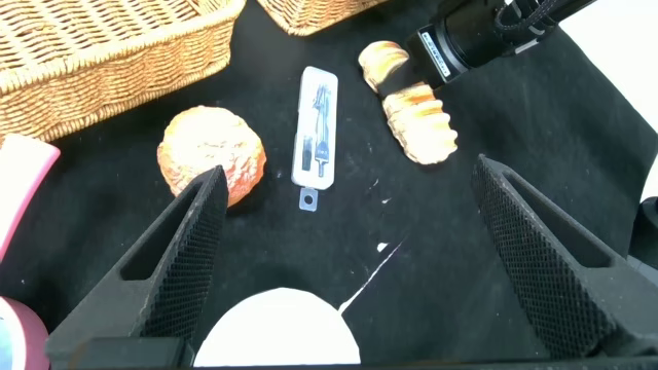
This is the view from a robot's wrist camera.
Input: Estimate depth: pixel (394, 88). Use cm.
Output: 34.1 centimetres
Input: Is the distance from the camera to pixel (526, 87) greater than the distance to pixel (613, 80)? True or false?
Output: false
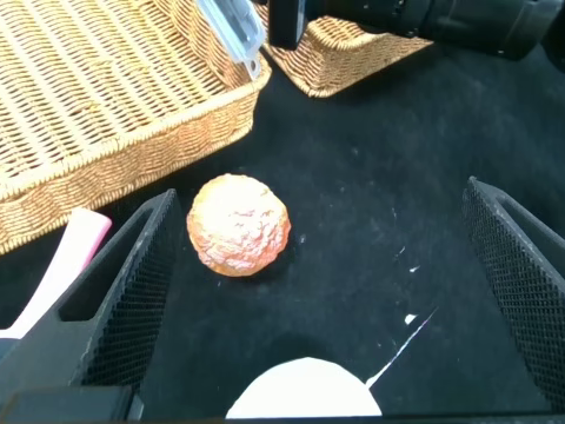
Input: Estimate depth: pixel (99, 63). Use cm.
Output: 33.7 centimetres
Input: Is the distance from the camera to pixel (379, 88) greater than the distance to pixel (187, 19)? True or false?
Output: true
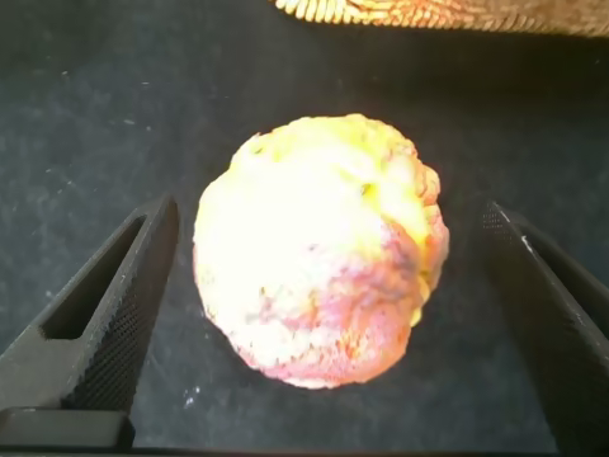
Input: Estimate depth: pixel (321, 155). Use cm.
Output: 9.4 centimetres
